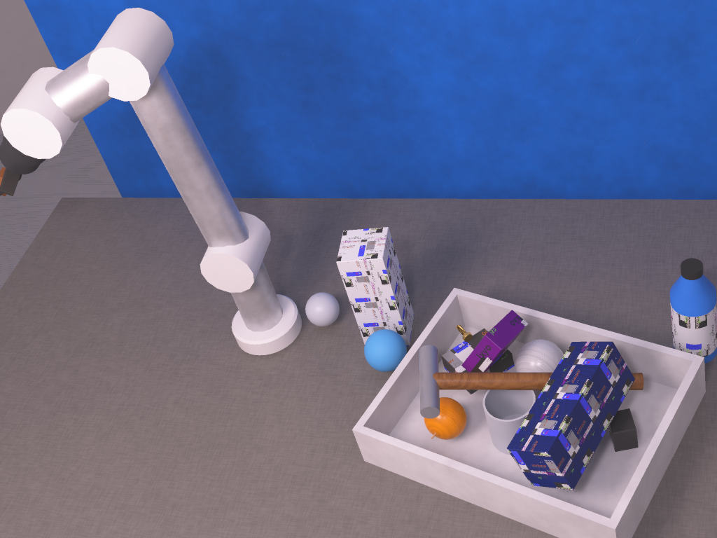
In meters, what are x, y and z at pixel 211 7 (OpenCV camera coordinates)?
(-0.276, -0.492, 2.081)

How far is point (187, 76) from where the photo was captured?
87.45 inches

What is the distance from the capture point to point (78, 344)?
1965 mm

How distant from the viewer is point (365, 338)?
1.774m

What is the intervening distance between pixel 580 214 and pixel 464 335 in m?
0.359

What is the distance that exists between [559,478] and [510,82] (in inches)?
33.61

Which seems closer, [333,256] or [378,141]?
[333,256]

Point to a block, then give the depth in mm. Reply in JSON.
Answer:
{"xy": [623, 431], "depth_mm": 1504}

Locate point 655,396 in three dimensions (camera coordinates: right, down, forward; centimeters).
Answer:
(42.6, 18.2, 158.6)

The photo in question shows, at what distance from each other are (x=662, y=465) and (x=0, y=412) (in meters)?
1.095

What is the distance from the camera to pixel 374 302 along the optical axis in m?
1.711

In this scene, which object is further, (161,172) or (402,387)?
(161,172)

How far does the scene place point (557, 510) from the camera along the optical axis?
1414mm

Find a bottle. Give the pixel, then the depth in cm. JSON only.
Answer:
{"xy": [694, 312], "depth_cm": 153.6}

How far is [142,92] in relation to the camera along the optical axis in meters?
1.491

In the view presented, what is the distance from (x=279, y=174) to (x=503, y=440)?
98.3 cm

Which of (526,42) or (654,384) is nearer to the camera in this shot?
(654,384)

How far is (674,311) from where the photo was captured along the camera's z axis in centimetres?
156.1

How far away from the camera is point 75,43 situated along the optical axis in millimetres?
2240
